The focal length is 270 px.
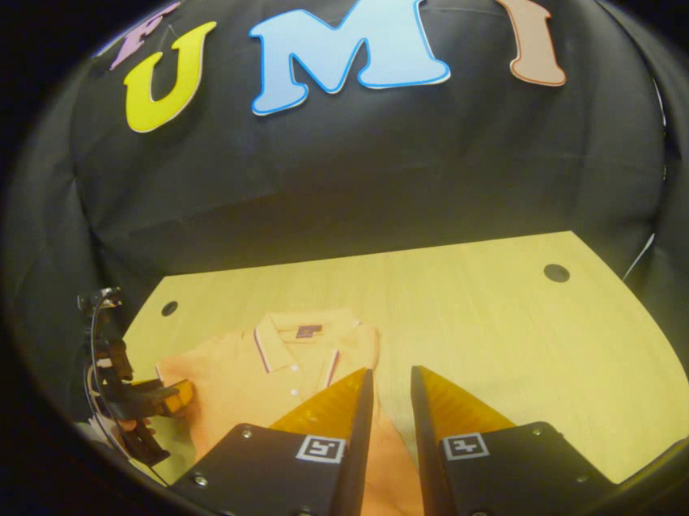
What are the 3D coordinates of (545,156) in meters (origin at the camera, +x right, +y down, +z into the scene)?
(0.402, -0.246, 0.378)

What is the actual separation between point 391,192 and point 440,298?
0.248m

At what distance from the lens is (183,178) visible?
1.724 ft

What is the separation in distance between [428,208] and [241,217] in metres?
0.416

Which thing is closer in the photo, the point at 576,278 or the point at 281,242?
the point at 576,278

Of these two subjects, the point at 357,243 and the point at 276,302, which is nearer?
the point at 276,302

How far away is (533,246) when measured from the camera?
0.457 metres

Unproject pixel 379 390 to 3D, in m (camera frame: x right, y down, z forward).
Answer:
(0.037, 0.190, 0.288)

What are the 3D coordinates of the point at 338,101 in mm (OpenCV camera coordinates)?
(-26, -325, 400)

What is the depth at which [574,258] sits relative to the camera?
1.258ft

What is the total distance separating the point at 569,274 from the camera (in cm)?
35.4

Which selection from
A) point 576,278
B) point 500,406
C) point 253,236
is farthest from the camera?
point 253,236

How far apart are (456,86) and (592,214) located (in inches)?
18.86

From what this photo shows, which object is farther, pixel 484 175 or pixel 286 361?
pixel 484 175

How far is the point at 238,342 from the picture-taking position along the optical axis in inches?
15.36

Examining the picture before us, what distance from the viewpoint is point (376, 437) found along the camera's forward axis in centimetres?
22.5

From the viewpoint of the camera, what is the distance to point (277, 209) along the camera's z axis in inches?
21.48

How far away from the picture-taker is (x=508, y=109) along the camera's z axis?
1.129 ft

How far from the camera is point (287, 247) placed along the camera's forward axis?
600 mm

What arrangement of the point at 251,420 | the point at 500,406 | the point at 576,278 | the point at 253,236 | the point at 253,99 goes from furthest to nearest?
the point at 253,236 → the point at 253,99 → the point at 576,278 → the point at 251,420 → the point at 500,406

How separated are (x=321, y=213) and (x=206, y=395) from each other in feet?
1.468

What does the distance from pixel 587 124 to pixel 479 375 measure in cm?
61.7

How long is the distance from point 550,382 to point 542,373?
0.064ft
